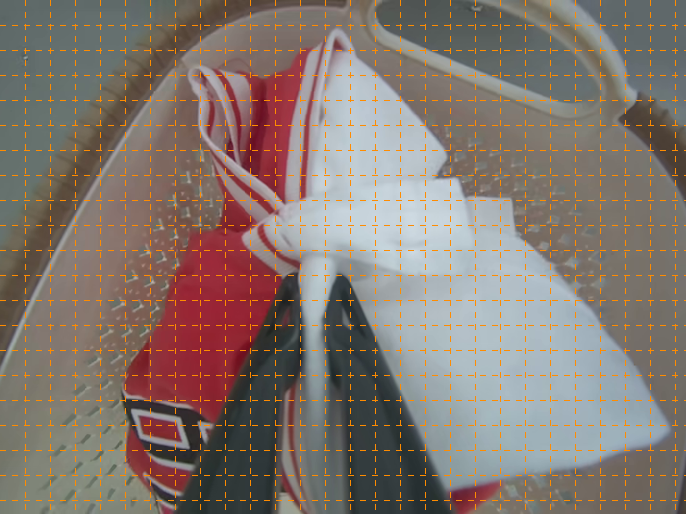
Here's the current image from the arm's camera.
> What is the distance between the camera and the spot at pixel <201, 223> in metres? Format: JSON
{"value_m": 0.180}
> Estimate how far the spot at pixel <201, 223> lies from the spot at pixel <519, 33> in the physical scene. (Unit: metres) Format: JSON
{"value_m": 0.363}
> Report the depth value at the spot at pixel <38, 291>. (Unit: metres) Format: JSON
{"value_m": 0.098}
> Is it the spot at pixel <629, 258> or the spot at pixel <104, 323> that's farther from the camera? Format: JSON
{"value": "spot at pixel <629, 258>"}
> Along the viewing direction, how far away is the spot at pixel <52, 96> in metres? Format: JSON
{"value_m": 0.258}
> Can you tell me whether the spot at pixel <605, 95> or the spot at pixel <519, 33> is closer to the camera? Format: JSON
{"value": "spot at pixel <605, 95>"}
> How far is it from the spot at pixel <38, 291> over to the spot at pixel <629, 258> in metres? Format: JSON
{"value_m": 0.241}
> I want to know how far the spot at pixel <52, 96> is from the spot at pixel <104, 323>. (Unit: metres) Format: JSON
{"value_m": 0.244}
